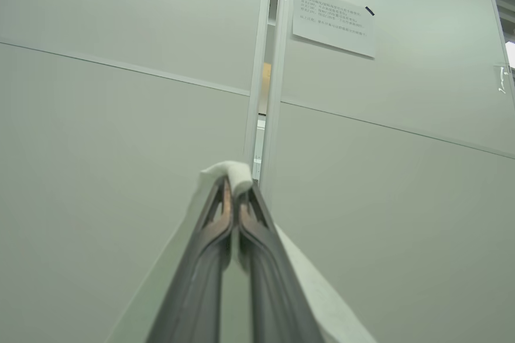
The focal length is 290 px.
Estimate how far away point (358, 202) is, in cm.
79.0
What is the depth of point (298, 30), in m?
0.871
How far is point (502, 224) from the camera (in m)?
0.857
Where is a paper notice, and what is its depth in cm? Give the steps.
Location: (333, 24)
Edge pixels: (292, 9), (375, 34)
Size in the image = sqrt((375 - 292)^2 + (34 - 9)^2) = 87 px
Real size: about 29.0 cm
Depth = focal length * real size / size in the image = 290 * 29.0 / 87 = 96.7 cm
